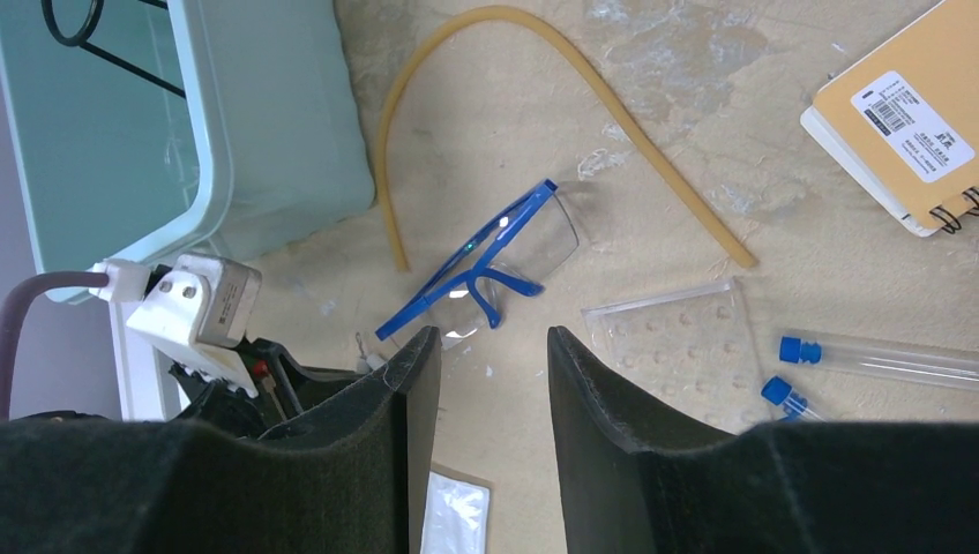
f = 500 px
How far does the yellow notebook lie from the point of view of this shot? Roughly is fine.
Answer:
22 cm from the camera.
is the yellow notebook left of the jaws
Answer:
no
